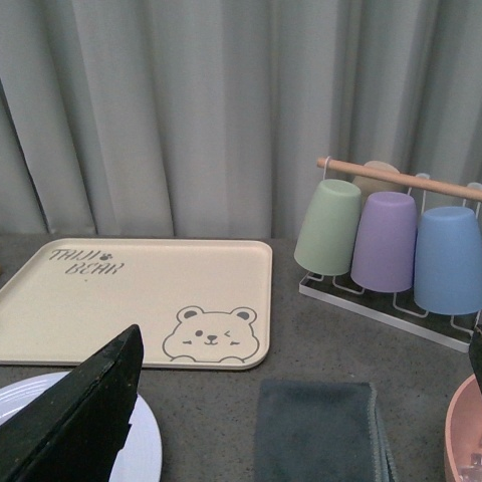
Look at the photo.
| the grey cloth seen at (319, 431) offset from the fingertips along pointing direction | 16.4cm |
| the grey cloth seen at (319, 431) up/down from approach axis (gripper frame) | down: 27.3cm |
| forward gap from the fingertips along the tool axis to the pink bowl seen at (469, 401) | 14.2cm |
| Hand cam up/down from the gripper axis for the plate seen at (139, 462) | down |
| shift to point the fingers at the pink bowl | right: 15.8cm, down: 20.3cm |
